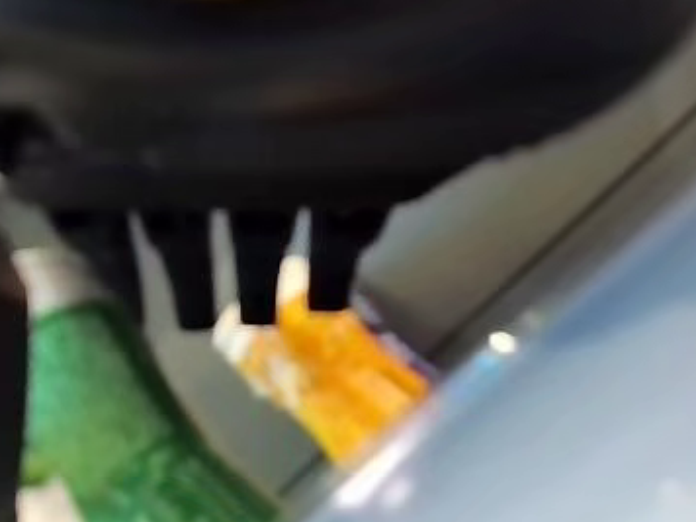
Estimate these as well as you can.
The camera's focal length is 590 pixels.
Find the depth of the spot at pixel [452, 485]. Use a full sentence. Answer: The distance from the camera to the spot at pixel [452, 485] is 0.116 m.
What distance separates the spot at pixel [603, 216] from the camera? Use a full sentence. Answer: The distance between the camera and the spot at pixel [603, 216] comes out to 0.265 m.
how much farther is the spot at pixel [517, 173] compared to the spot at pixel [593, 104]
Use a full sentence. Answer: The spot at pixel [517, 173] is farther from the camera than the spot at pixel [593, 104] by 0.207 m.
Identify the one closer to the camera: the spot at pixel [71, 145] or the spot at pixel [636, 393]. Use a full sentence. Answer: Out of the spot at pixel [71, 145] and the spot at pixel [636, 393], closest to the camera is the spot at pixel [71, 145].
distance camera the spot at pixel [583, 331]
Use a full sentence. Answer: The photo places the spot at pixel [583, 331] at a depth of 0.121 m.
